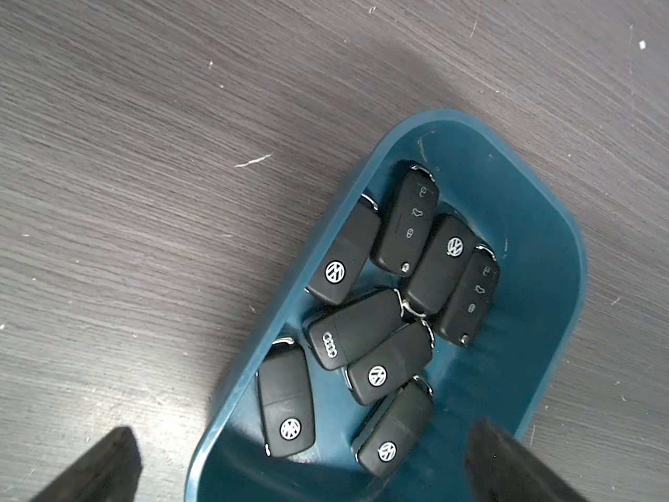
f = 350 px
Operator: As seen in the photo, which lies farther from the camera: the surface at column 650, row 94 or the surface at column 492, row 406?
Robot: The surface at column 650, row 94.
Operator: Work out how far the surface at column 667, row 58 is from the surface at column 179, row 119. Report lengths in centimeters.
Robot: 44.1 cm.
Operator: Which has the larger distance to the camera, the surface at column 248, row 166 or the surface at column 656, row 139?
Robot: The surface at column 656, row 139.
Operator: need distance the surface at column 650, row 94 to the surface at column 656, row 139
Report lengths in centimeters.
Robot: 3.9 cm.
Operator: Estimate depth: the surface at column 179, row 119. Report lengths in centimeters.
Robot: 19.5 cm.
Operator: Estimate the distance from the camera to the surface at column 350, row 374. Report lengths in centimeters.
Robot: 22.7 cm.
